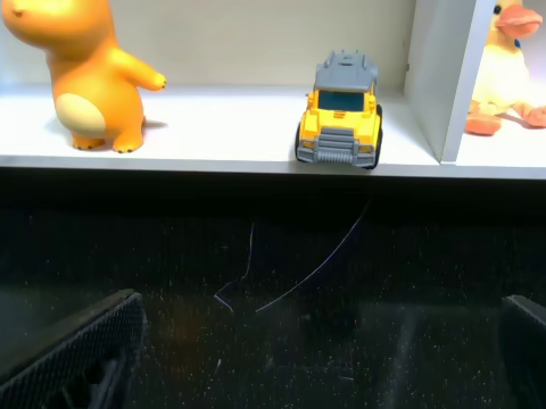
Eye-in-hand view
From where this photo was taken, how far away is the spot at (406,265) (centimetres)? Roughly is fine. ~32cm
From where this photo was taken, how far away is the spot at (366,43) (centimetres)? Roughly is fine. ~42cm
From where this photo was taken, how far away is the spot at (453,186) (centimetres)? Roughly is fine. ~42cm
